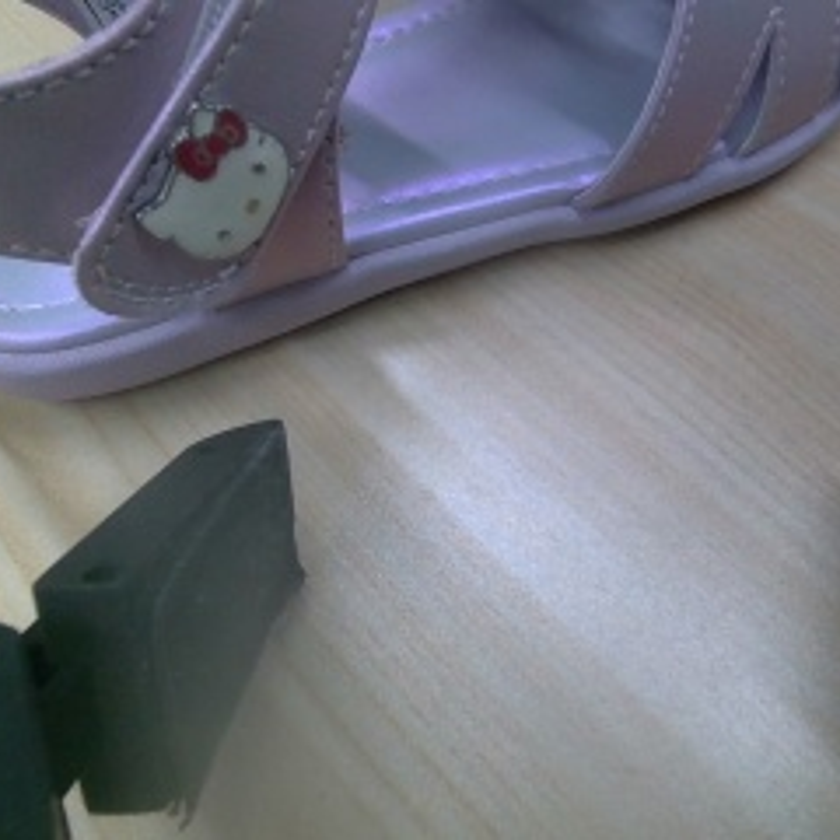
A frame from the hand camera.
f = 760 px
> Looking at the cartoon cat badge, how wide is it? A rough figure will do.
about 12 millimetres
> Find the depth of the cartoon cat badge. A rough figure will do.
about 79 millimetres
